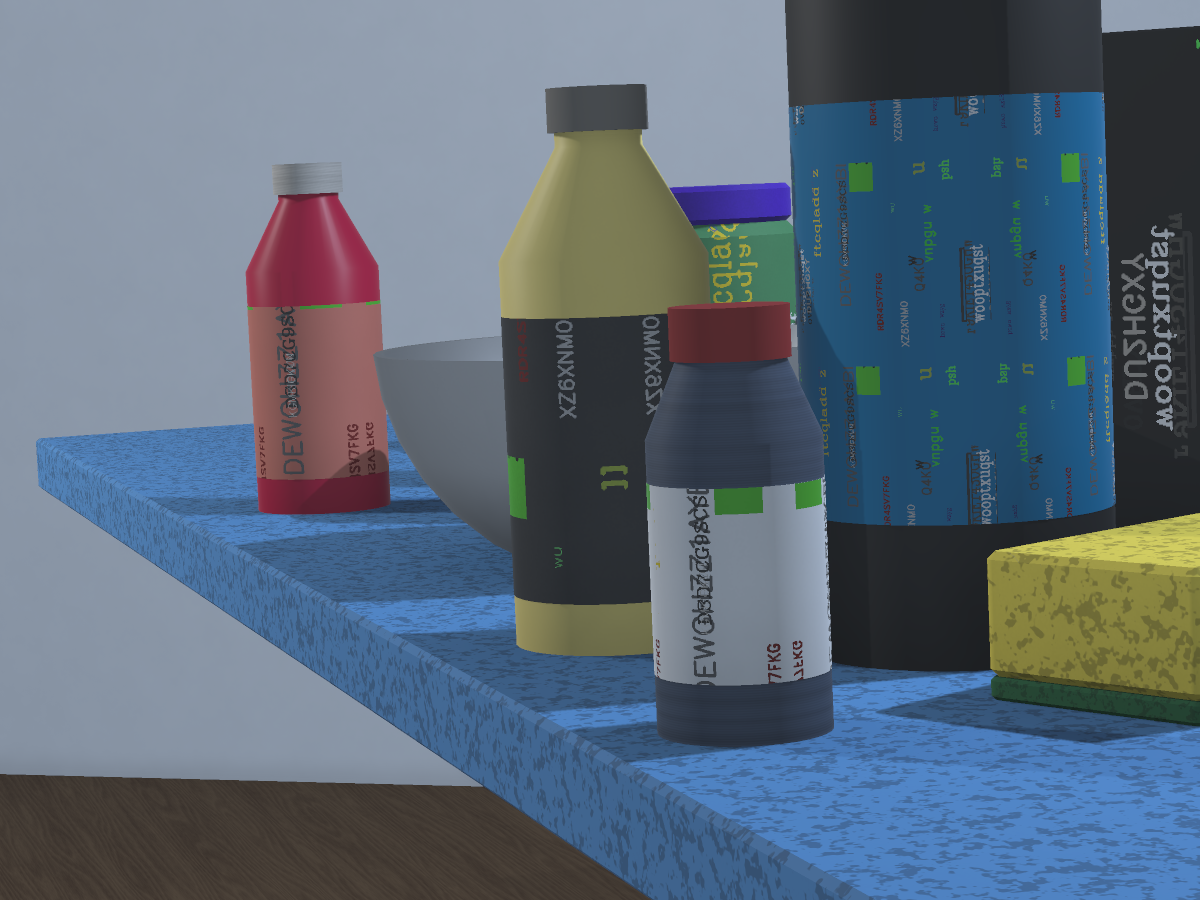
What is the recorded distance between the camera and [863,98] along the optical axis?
78.9 centimetres

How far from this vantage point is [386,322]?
165.17 inches

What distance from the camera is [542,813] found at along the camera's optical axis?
0.76 m

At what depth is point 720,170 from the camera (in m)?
4.02

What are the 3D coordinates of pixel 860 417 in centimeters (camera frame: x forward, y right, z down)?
(80.0, 7.1, -0.9)

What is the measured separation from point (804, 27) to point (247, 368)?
3.51 meters

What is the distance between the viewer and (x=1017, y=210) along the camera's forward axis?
0.79 metres

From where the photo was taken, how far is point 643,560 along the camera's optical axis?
845 mm

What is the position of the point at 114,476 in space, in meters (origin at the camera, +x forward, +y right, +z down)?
(1.459, -0.242, 0.013)

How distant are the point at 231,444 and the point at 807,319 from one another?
0.84m

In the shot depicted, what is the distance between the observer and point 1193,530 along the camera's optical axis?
2.529 feet

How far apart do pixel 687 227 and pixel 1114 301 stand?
0.712 ft

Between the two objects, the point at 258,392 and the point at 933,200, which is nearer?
the point at 933,200

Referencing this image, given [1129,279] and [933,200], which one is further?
[1129,279]

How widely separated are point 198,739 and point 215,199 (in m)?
0.80

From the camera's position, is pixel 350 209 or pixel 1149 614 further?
pixel 350 209

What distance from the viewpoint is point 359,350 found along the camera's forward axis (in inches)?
49.25
